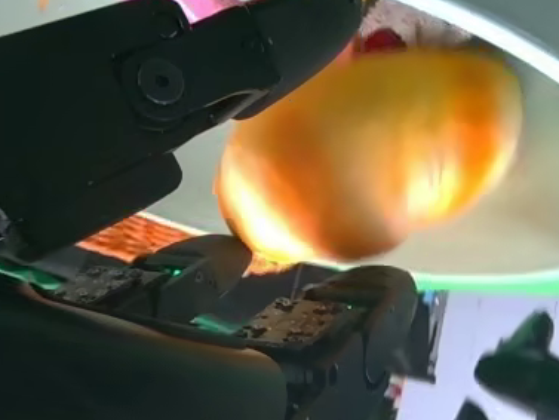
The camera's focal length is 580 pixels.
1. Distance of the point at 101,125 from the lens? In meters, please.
0.076
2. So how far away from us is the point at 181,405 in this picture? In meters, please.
0.064
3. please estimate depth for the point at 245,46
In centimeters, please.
8.8
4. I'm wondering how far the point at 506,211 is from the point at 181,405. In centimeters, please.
15.1
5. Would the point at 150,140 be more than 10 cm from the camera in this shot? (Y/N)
N
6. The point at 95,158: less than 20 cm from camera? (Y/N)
Y
